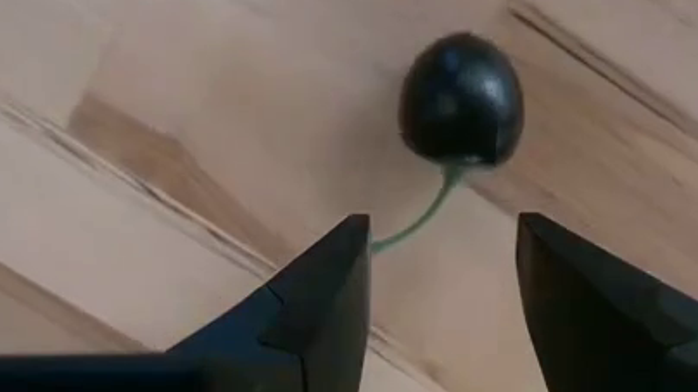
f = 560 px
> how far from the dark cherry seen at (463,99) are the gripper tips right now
2.7 centimeters, roughly.
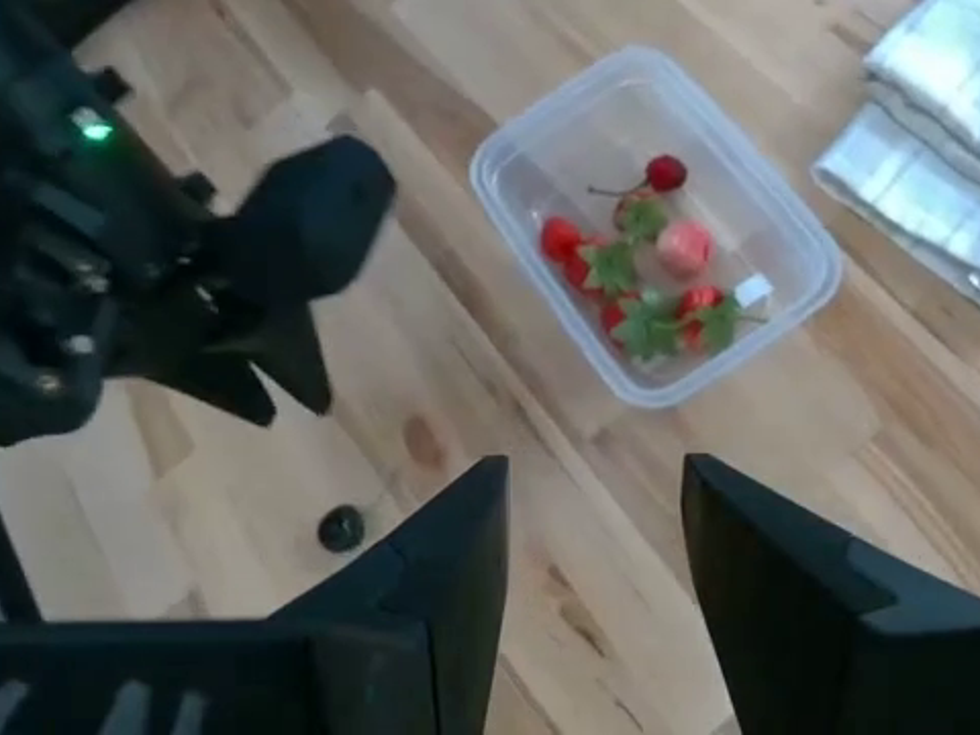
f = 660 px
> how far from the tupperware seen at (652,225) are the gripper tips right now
28.3 centimeters, roughly.
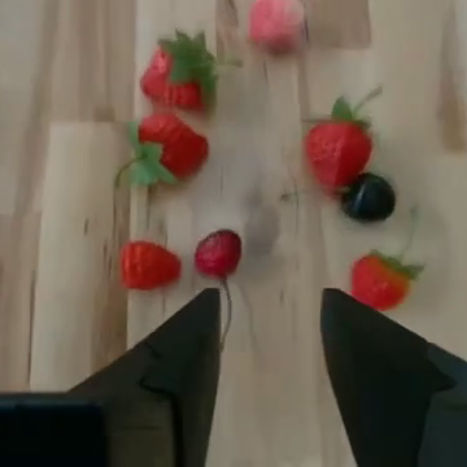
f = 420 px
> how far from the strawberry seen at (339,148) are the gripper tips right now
11.0 centimeters, roughly.
